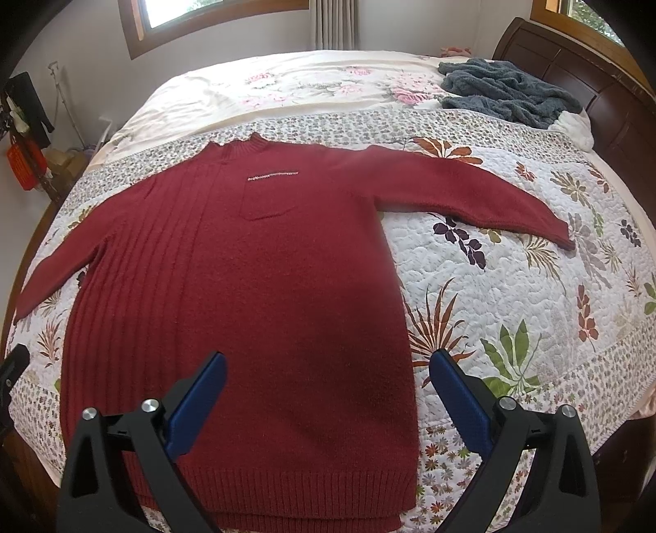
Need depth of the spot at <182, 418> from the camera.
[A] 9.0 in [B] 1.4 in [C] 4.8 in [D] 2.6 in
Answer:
D
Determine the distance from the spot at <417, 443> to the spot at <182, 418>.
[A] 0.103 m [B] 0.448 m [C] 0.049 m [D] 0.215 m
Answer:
D
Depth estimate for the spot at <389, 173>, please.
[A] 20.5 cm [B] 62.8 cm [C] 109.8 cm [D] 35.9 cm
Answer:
D
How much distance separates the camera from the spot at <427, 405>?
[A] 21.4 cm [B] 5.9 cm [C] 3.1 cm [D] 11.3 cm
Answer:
A
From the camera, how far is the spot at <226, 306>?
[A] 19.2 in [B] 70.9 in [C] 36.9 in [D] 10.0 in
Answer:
D
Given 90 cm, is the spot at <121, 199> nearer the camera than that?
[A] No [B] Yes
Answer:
B
